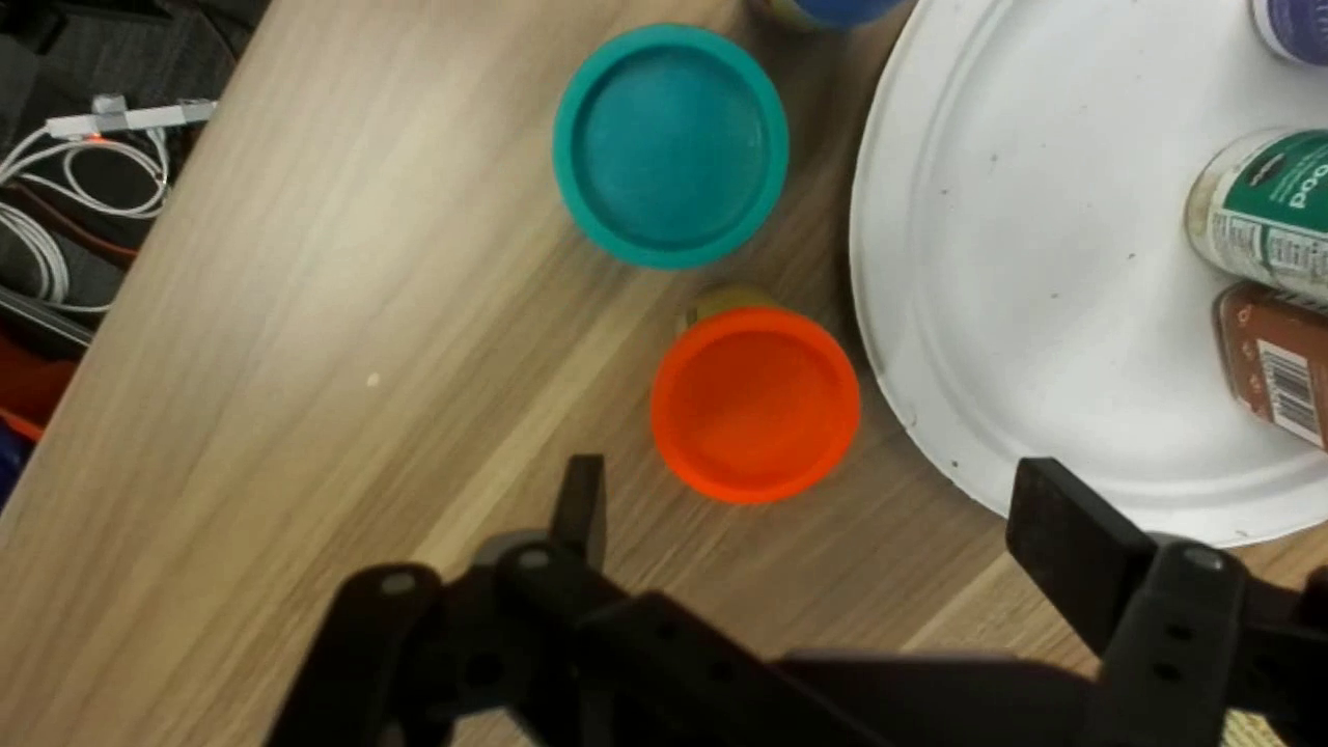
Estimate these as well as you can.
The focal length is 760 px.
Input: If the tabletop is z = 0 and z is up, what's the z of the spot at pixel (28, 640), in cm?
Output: 0.0cm
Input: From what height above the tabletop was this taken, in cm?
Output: 22.5cm
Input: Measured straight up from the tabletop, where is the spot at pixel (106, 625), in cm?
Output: 0.0cm
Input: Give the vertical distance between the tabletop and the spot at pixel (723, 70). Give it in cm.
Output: 5.2cm
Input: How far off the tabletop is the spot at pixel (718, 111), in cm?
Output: 5.1cm
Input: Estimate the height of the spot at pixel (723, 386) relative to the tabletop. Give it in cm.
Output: 5.0cm
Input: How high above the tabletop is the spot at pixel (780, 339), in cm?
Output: 5.0cm
